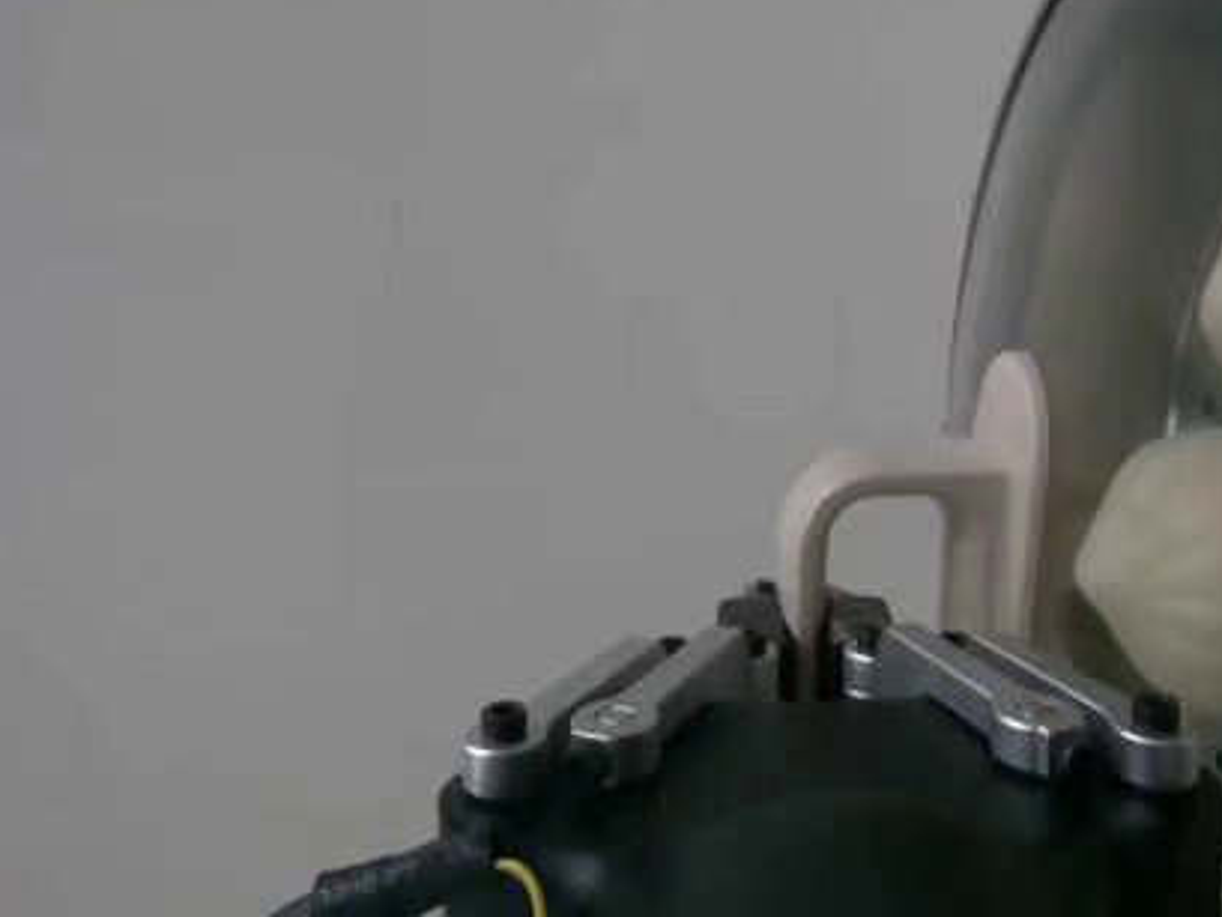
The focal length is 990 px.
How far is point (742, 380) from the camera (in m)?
0.49
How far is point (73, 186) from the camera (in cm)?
46.6
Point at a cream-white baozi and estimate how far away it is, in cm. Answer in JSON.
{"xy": [1205, 563], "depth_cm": 24.3}
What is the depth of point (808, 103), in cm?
47.7
